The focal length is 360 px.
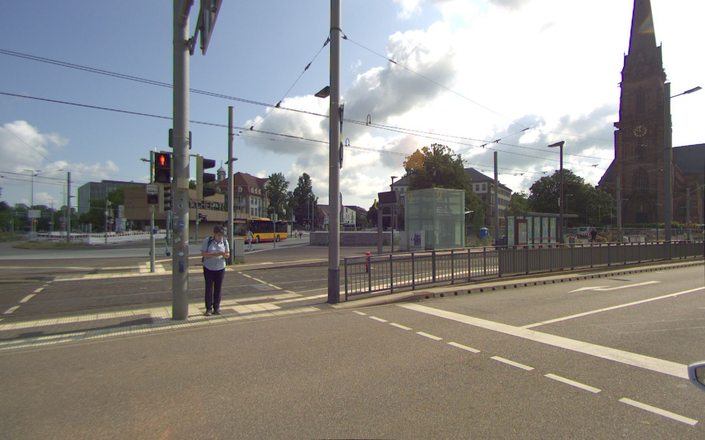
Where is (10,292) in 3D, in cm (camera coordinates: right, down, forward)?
(-890, 174, 932)

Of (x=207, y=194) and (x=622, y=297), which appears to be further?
(x=207, y=194)

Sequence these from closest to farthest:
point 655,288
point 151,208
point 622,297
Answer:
point 622,297 < point 655,288 < point 151,208

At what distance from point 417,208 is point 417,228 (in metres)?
1.76

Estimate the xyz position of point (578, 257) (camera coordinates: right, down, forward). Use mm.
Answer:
(8631, 1286, 14001)

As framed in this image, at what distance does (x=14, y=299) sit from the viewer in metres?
8.57

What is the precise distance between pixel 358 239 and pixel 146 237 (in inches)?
1129

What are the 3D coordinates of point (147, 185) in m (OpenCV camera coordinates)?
(-31.98, -5.46, 55.56)

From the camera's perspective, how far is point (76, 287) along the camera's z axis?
10.3 meters

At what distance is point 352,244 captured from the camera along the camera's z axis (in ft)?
112

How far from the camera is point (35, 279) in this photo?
38.2ft

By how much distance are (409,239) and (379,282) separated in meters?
16.3

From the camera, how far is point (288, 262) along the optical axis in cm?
1700

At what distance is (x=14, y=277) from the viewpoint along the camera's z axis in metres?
11.6

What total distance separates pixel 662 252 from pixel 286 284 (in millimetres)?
19108

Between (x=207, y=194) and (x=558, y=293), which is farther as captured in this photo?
(x=207, y=194)

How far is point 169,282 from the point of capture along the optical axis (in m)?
11.1

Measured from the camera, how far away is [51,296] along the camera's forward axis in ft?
29.5

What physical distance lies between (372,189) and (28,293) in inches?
359

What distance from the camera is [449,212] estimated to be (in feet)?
84.1

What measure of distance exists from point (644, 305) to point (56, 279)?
1630 centimetres

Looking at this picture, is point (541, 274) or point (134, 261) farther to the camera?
point (134, 261)

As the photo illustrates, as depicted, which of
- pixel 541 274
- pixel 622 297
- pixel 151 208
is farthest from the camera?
pixel 151 208
